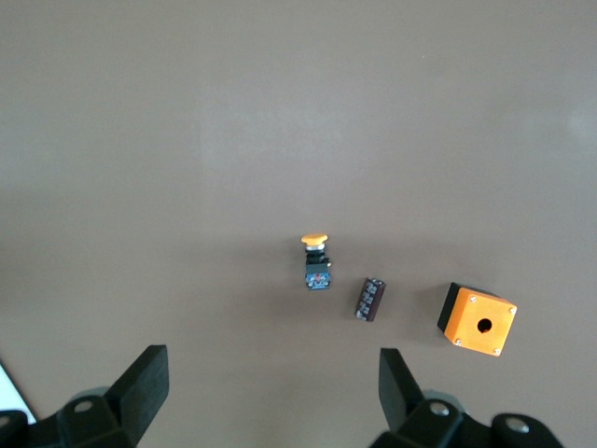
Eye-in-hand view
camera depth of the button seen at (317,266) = 21 inches
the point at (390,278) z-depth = 22 inches
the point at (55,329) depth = 23 inches
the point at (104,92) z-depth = 21 inches
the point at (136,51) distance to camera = 21 inches
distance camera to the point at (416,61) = 20 inches
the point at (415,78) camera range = 21 inches
